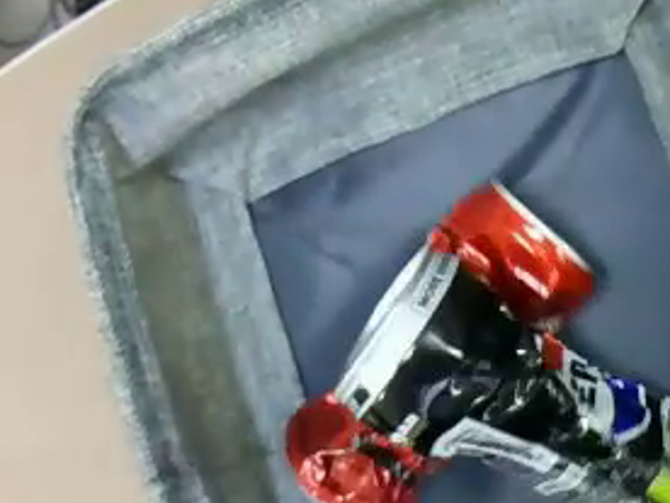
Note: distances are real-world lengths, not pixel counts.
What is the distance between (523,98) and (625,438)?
13.4 centimetres

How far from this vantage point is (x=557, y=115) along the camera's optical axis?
0.311 m

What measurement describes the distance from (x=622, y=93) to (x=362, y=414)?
0.155 metres

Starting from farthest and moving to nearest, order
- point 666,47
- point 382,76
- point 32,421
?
point 32,421 → point 382,76 → point 666,47

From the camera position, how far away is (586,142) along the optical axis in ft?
1.007

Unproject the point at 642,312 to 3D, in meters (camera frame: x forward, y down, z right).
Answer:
(0.295, 0.021, 0.107)

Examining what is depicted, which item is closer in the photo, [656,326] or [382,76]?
[656,326]

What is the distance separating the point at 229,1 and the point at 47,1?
1468 millimetres

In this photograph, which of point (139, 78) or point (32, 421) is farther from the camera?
point (32, 421)

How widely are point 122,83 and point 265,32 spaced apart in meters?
0.054

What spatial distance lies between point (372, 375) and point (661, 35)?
6.44 inches

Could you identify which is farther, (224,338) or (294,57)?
(224,338)

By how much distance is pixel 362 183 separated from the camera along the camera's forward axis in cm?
33.7

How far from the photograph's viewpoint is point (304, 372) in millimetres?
340

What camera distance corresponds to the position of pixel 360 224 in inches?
13.25

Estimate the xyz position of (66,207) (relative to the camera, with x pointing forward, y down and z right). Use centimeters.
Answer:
(40.4, -2.1, -12.7)

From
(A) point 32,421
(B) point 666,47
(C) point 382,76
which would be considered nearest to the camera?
(B) point 666,47

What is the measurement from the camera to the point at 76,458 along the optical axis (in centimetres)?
39.1

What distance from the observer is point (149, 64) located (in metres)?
0.297

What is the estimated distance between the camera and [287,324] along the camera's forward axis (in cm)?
34.4

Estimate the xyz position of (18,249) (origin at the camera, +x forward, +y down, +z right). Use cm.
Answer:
(41.4, -0.3, -15.5)

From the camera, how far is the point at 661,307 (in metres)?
0.292

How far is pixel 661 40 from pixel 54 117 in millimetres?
278
